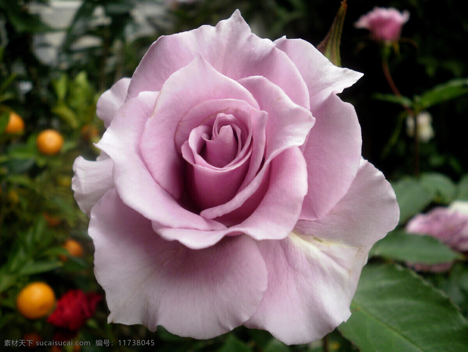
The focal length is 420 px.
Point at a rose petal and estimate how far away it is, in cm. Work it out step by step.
Location: (222, 56)
Edge pixels: (145, 55), (295, 66)
Size in the image = √((295 - 145)² + (66 - 55)²) = 150 px
True size ≈ 5.3 cm
Distance from the camera = focal length · true size / size in the image = 420 · 5.3 / 150 = 14.8 cm
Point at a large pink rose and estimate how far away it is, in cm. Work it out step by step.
Location: (231, 189)
Edge pixels: (208, 27), (252, 327)
Size in the image = √((252 - 208)² + (327 - 27)²) = 303 px
True size ≈ 9.9 cm
Distance from the camera = focal length · true size / size in the image = 420 · 9.9 / 303 = 13.7 cm
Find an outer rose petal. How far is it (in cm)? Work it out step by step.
Location: (325, 262)
Edge pixels: (273, 333), (383, 178)
Size in the image = √((383 - 273)² + (333 - 178)²) = 190 px
True size ≈ 6.1 cm
Distance from the camera = focal length · true size / size in the image = 420 · 6.1 / 190 = 13.5 cm
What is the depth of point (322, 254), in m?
0.13
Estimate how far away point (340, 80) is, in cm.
13.6
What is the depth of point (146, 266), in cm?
13.2
